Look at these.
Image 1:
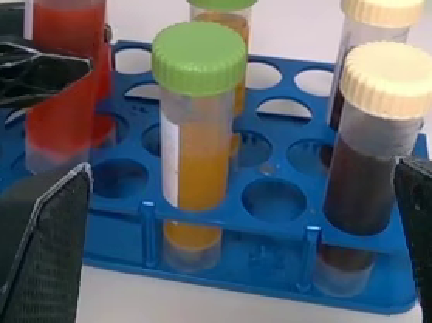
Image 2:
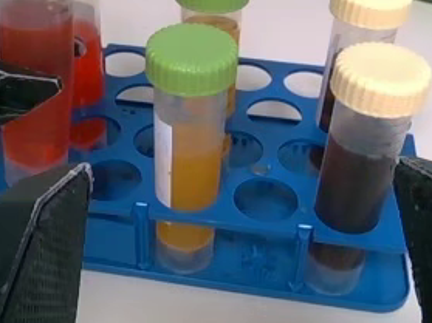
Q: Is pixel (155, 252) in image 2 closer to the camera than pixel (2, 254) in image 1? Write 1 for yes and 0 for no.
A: 0
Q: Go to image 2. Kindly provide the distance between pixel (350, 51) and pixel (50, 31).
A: 11.5 cm.
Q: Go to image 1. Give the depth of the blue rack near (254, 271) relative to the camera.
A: 27.7 cm.
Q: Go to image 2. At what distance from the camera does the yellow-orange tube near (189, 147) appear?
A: 24.0 cm.
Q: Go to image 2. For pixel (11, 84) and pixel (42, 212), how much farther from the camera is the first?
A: 13.7 cm.
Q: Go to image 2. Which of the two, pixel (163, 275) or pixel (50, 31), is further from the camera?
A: Pixel (163, 275).
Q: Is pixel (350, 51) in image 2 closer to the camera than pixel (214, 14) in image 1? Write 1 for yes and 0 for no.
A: 1
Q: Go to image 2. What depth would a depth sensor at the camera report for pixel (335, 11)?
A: 27.1 cm.
